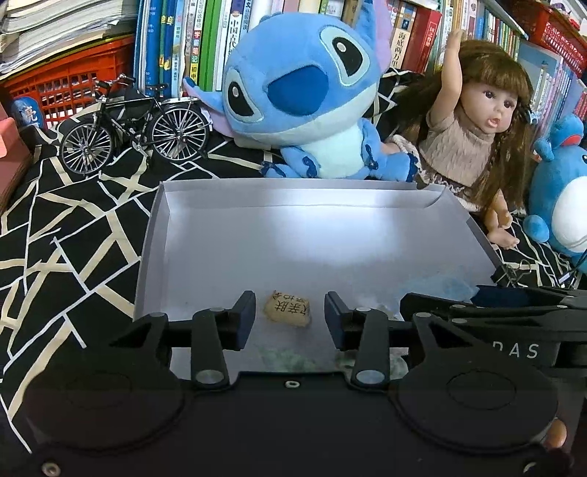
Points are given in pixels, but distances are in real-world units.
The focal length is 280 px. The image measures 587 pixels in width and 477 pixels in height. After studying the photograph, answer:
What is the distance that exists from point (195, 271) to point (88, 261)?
95 millimetres

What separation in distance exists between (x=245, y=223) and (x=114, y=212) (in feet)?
0.417

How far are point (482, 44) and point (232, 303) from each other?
36.1 centimetres

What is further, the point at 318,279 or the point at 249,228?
the point at 249,228

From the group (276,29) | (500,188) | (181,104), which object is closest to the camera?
(276,29)

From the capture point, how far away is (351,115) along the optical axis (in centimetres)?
22.1

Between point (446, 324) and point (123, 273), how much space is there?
0.207m

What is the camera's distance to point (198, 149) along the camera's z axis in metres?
0.293

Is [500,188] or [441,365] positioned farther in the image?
[500,188]

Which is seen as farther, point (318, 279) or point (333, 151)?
point (333, 151)

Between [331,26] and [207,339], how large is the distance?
0.763 ft

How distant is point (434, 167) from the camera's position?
0.972ft

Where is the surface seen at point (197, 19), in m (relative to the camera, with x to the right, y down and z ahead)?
(-0.105, -0.236, 0.223)

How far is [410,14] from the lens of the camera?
24.7cm

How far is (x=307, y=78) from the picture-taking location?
18.2cm

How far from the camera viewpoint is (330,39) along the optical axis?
0.176 metres

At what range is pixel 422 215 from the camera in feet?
0.909

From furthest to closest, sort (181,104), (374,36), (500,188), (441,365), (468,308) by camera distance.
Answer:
1. (500,188)
2. (181,104)
3. (374,36)
4. (468,308)
5. (441,365)

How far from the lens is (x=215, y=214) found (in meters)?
0.229

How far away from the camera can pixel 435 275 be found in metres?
0.222

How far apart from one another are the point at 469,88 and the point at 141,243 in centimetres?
35.8

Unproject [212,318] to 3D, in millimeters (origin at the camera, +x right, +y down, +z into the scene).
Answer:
(-27, 30, 89)

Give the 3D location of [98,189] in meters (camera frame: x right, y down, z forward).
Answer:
(-0.202, -0.044, 0.232)
